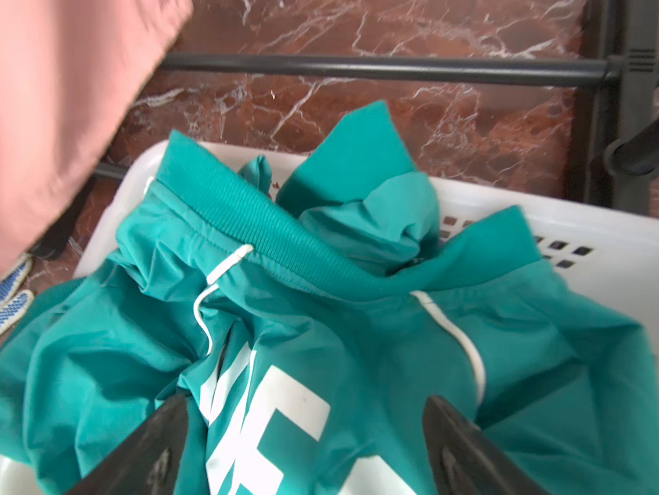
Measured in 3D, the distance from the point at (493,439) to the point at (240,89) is 390 mm.
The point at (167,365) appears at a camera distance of 160 mm.
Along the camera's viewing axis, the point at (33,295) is 314 mm out.
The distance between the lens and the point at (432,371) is 132 mm.
